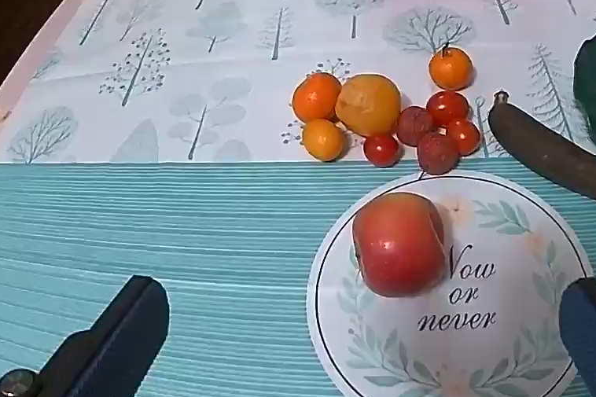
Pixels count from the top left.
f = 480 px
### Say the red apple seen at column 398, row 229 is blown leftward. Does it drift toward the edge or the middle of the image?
the middle

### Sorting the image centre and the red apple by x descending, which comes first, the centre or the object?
the object

